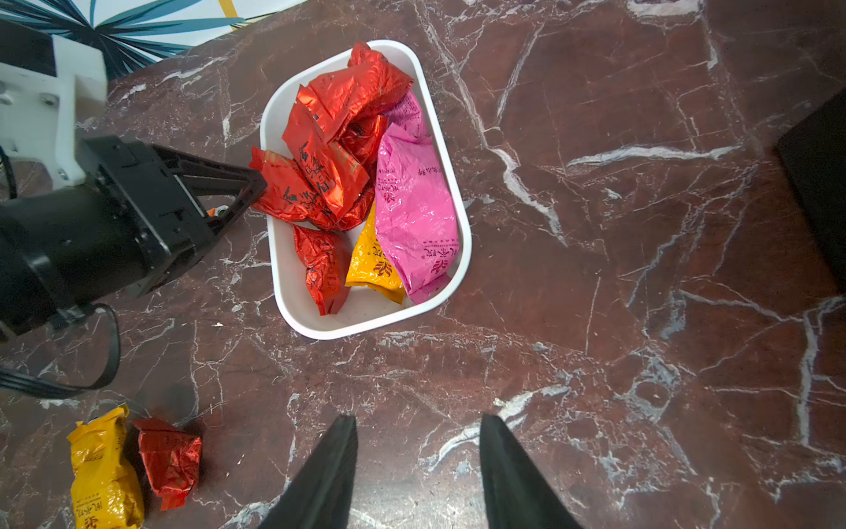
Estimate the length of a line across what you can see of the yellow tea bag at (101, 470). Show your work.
Physical size ≈ 5.3 cm
Edge pixels: (74, 475), (131, 466)
Size in pixels = √((131 - 74)² + (475 - 466)²) = 58 px
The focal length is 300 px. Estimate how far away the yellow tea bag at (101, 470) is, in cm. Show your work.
Depth = focal length · physical size / size in pixels = 300 · 5.3 / 58 = 27.4 cm
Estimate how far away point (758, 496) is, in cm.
19.5
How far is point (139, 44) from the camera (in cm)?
47.1
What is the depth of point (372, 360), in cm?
27.7
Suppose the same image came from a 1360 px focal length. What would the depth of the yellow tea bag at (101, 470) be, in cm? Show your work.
Depth = focal length · physical size / size in pixels = 1360 · 5.3 / 58 = 124.3 cm
